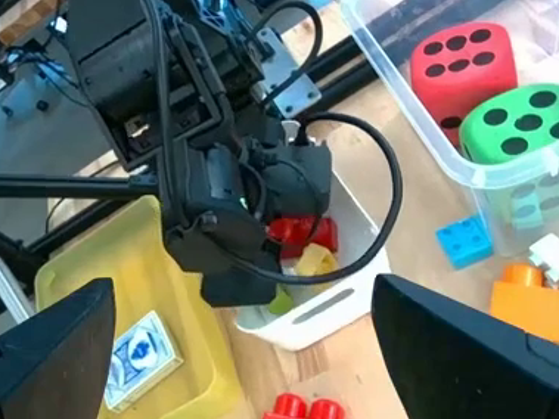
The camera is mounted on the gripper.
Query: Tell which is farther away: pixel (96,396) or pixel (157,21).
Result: pixel (157,21)
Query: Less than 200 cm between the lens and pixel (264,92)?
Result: yes
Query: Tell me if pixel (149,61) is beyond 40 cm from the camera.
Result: no
